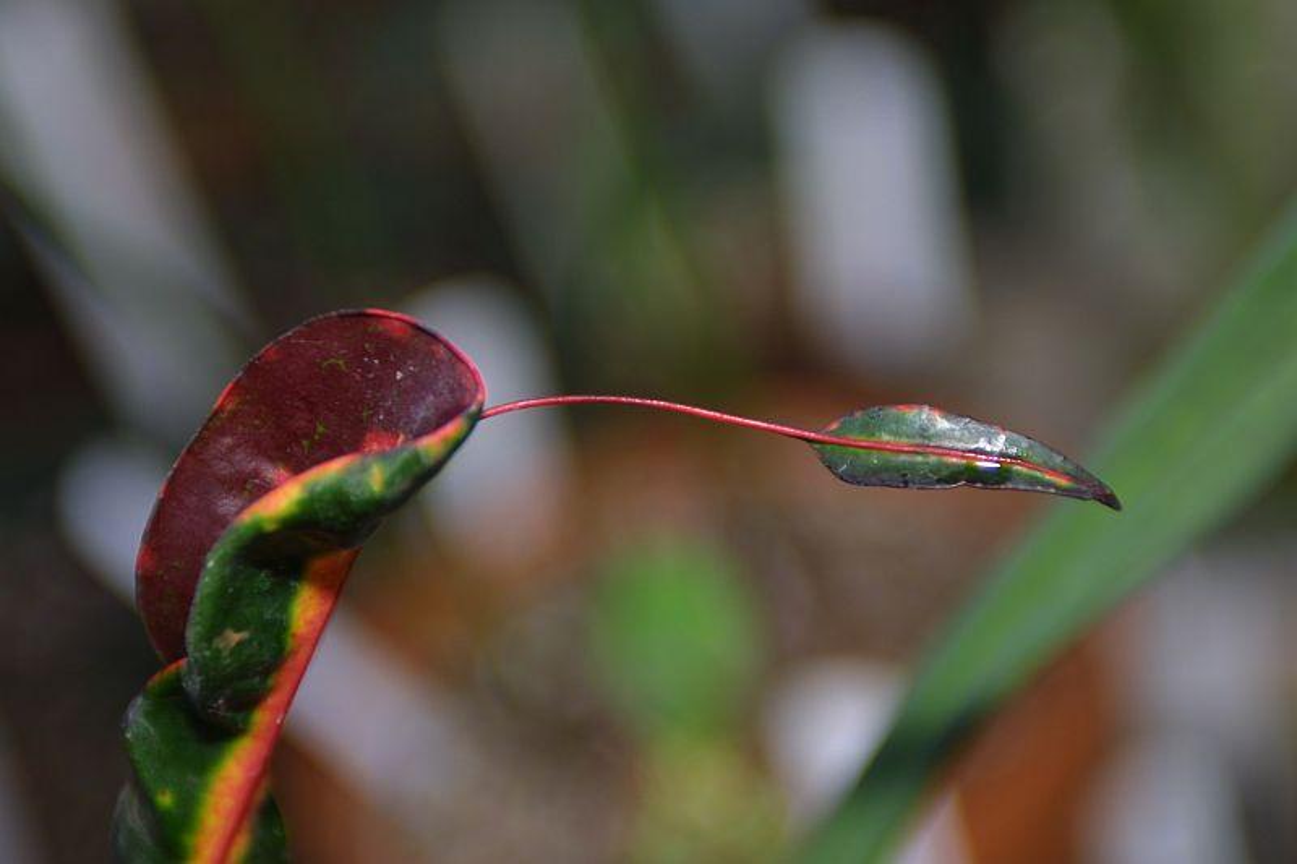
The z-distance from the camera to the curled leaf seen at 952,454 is 9.0 inches.
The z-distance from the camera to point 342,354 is 9.1 inches.
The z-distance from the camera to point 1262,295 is 11.2 inches.
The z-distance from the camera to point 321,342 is 9.1 inches.
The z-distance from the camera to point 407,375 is 9.0 inches.
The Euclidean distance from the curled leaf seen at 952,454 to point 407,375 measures 2.5 inches.
